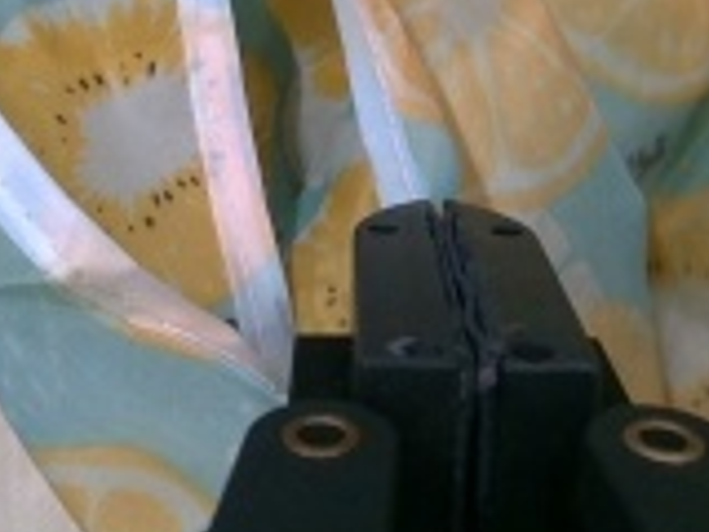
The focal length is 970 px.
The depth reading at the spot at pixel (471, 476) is 81 mm.
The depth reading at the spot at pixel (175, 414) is 122 mm.
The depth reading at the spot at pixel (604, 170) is 134 mm.
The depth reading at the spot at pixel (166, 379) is 122 mm.
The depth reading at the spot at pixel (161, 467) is 124 mm.
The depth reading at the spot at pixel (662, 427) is 73 mm.
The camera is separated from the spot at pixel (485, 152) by 132 mm.
